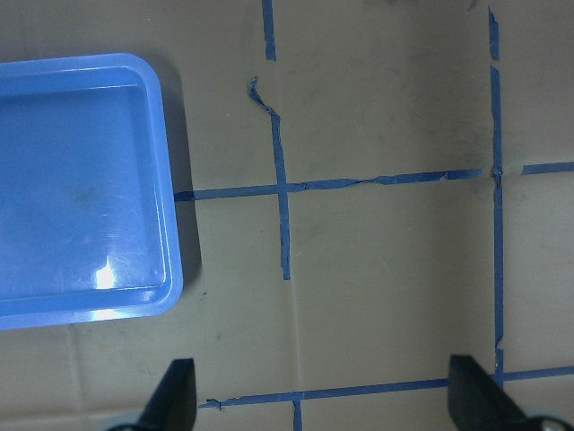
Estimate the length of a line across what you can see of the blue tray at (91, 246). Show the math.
True size ≈ 25.8 cm
Edge pixels: (69, 57), (92, 319)
Apparent size = √((92 − 69)² + (319 − 57)²) = 263 px
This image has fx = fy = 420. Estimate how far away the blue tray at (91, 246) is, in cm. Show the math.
Distance from the camera = focal length × true size ÷ apparent size = 420 × 25.8 ÷ 263 = 41.2 cm
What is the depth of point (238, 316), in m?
0.466
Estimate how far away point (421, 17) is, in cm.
43.4
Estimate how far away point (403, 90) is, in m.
0.442
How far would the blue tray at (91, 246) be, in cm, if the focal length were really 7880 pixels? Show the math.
Distance from the camera = focal length × true size ÷ apparent size = 7880 × 25.8 ÷ 263 = 773.0 cm
